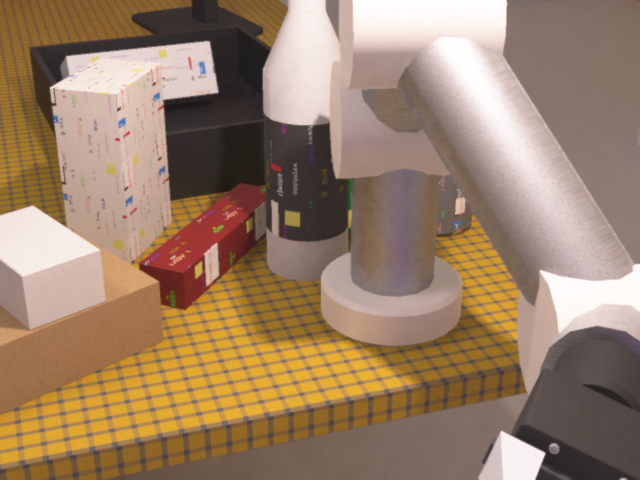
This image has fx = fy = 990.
<question>Camera distance of the monitor @ (x=193, y=19)? [feet] Leave out the unit.</question>
<answer>5.7</answer>
<question>The box @ (x=46, y=269) — depth? [feet] Leave out the unit.</question>
<answer>2.3</answer>
<question>whats closer to the camera pixel (x=371, y=279) or pixel (x=280, y=6)</question>
<answer>pixel (x=371, y=279)</answer>
<question>Depth estimate for pixel (x=103, y=30), please. [feet] Leave out the unit.</question>
<answer>5.6</answer>
<question>If I drew a straight line from the monitor @ (x=193, y=19) to pixel (x=26, y=228), how long would it be? [feet] Leave out the unit.</question>
<answer>3.4</answer>
